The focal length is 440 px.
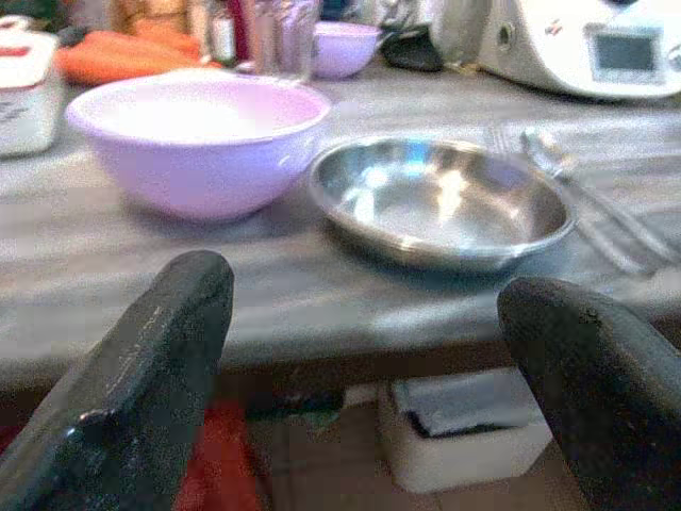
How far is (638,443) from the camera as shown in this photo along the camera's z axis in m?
0.062

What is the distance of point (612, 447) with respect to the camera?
6.7cm

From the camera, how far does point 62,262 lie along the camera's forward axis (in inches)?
8.73

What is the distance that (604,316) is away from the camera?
72mm

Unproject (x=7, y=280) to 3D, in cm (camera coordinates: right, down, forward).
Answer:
(-16.2, 1.3, 20.7)

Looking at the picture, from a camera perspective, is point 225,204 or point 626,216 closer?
point 225,204

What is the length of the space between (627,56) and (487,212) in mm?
485

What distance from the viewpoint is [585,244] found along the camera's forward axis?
271 mm

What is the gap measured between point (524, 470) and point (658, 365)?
971mm

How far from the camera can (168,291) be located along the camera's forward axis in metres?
0.078

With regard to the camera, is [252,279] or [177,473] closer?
[177,473]

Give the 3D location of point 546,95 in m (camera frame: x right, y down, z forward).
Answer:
(0.292, -0.230, 0.622)

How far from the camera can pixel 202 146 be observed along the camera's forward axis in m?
0.199

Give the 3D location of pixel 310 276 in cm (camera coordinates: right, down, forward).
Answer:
(-1.8, 1.1, 22.6)

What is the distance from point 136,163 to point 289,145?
0.248 ft

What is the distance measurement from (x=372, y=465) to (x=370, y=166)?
2.541ft

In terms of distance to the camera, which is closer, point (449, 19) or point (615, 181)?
point (615, 181)

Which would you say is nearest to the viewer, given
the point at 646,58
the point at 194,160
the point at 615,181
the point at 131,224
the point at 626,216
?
the point at 194,160

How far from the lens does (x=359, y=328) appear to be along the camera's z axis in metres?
0.200

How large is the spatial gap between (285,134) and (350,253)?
7.3 centimetres

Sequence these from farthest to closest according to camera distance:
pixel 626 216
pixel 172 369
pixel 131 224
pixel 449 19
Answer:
pixel 449 19
pixel 626 216
pixel 131 224
pixel 172 369

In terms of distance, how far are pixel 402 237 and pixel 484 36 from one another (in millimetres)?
663

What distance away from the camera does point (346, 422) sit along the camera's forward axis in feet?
3.148
